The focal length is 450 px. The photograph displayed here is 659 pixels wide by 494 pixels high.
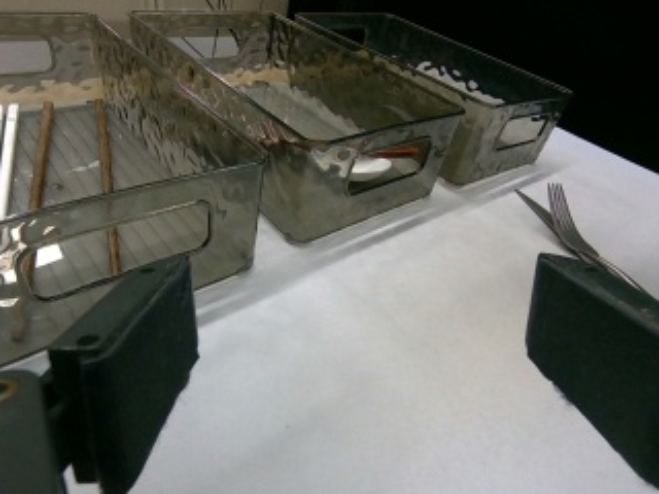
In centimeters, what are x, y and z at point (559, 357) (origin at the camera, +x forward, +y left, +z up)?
(9.0, -4.6, -2.2)

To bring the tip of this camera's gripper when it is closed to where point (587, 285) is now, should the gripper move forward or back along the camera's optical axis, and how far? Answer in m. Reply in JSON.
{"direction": "back", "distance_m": 0.031}

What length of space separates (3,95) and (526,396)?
43.5cm

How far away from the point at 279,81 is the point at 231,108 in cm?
22.8

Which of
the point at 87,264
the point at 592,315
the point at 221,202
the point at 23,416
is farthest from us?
the point at 87,264

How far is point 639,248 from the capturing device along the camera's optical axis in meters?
0.380

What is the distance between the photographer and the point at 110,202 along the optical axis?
0.182 meters

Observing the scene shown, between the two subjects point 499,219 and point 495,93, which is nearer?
point 499,219

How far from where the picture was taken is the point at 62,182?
303 millimetres

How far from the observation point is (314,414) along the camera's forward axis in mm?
207

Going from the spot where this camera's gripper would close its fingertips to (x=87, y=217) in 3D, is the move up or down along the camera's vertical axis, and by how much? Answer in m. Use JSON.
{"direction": "up", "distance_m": 0.020}

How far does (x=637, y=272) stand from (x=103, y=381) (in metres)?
0.397

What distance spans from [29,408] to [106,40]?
379 millimetres

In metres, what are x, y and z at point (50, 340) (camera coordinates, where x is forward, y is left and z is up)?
(0.202, 0.127, -0.043)

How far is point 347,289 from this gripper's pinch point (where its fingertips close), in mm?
164

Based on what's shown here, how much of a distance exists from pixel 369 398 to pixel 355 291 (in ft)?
0.244

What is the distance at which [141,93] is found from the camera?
1.085 ft

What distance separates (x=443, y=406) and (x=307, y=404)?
6.9 centimetres

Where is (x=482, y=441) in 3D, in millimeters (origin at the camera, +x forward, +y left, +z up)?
(212, -73, -93)

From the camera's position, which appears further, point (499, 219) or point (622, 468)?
point (499, 219)

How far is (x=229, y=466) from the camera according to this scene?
0.599 ft

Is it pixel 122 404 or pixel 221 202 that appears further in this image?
pixel 221 202

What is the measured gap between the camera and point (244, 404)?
0.672ft

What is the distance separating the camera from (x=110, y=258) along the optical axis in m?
0.255

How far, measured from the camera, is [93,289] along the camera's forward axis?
0.202 meters

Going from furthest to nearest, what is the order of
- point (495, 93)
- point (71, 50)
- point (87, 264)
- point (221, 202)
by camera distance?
point (495, 93) > point (71, 50) > point (87, 264) > point (221, 202)

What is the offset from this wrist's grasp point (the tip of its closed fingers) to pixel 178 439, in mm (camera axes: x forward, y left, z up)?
(73, 73, -74)
